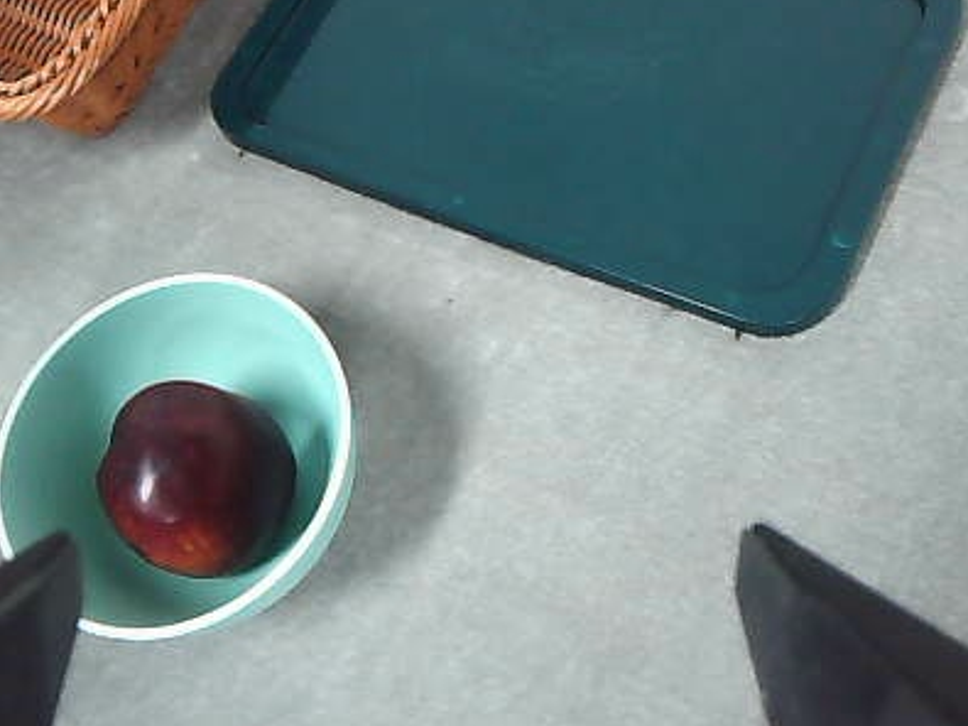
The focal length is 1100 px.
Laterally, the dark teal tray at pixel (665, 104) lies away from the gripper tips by 3.8 inches right.
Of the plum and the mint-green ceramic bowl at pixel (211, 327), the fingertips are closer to the plum.
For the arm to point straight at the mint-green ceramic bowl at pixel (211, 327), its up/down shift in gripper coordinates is 3.1 inches down.
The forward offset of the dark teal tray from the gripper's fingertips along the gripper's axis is 12.4 inches.
